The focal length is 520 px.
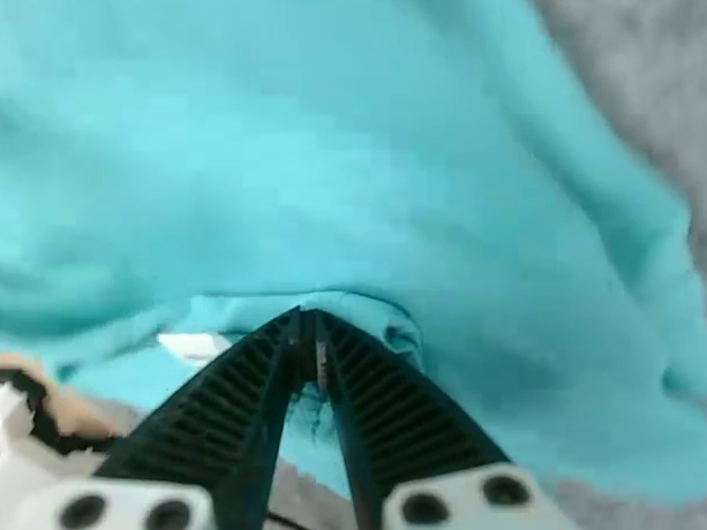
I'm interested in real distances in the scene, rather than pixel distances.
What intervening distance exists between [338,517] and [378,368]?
0.487 ft

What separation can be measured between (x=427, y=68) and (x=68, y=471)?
0.22 meters

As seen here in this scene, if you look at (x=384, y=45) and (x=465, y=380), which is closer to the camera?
(x=384, y=45)

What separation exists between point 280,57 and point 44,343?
114mm

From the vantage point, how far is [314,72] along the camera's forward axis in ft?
0.33

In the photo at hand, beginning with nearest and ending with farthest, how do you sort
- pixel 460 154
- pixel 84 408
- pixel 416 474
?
pixel 416 474, pixel 460 154, pixel 84 408

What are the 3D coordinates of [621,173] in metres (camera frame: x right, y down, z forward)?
(0.049, -0.017, 0.097)

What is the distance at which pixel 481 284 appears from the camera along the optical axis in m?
0.12

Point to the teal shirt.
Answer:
(365, 158)

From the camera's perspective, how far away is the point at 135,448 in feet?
0.28

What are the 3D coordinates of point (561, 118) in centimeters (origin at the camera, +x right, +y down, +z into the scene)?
(3.7, -2.6, 9.4)

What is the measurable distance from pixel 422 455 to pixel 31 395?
0.21 m

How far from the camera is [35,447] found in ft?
0.76

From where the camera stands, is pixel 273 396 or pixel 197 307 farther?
pixel 197 307

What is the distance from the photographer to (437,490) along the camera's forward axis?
0.253ft

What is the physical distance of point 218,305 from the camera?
0.477ft

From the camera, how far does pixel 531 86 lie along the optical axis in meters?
0.09

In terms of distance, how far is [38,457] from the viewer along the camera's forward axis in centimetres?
22.7
